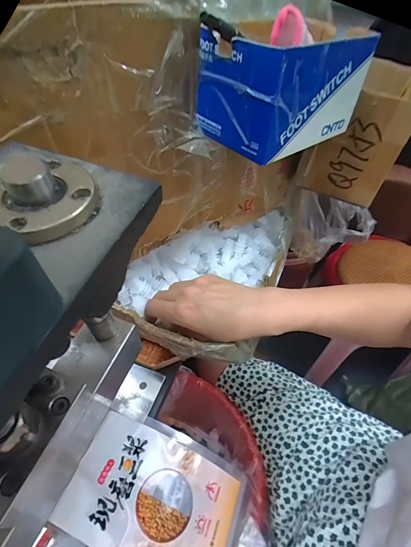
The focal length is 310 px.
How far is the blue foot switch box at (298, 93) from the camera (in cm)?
23.4
